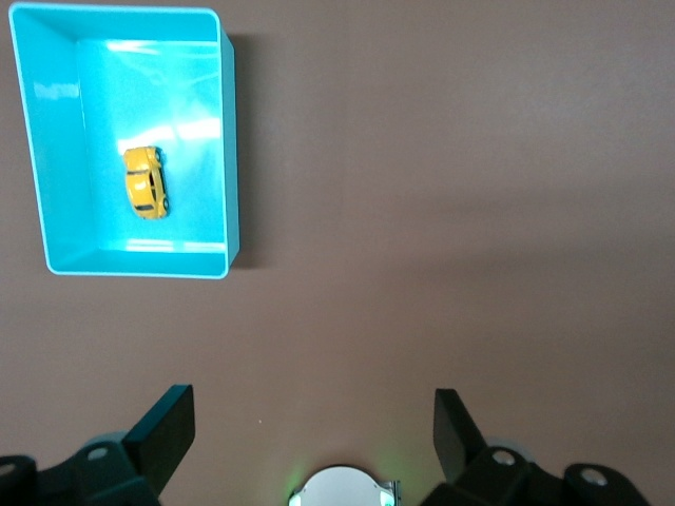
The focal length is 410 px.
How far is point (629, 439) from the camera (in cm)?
71.4
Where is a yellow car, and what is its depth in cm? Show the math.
Pixel: (146, 192)
Edges: (139, 148), (150, 219)
Apparent size = √((150 - 139)² + (219 - 148)²) = 72 px
Real size ≈ 10.1 cm
Depth = focal length × real size / apparent size = 410 × 10.1 / 72 = 57.5 cm
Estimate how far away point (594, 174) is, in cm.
60.6
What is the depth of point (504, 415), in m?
0.703
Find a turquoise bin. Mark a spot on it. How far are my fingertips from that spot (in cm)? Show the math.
Where the fingertips would meet: pixel (315, 411), depth ≈ 16.4 cm
Turquoise bin: pixel (116, 79), depth ≈ 57.9 cm
Ahead = object depth - fingertip depth = 57.9 - 16.4 = 41.5 cm
Right of the fingertips ≈ -31.0 cm
Down from the fingertips ≈ -31.7 cm
Straight-line distance = √(ahead² + right² + down²) = √(41.5² + (-31.0)² + (-31.7)²) = 60.7 cm
